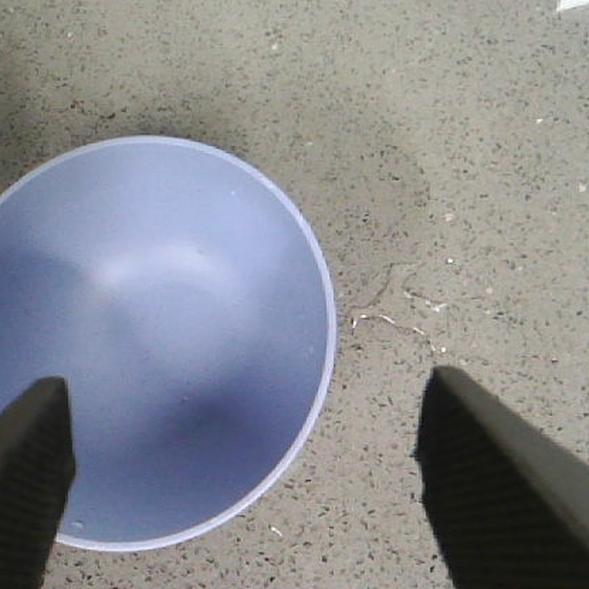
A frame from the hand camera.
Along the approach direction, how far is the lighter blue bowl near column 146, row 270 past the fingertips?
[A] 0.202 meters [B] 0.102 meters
[A]
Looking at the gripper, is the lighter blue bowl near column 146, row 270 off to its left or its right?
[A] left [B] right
[A]
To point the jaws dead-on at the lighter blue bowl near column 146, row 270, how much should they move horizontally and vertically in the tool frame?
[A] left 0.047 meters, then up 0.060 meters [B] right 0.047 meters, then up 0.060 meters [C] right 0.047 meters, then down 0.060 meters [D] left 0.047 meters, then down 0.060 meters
[D]
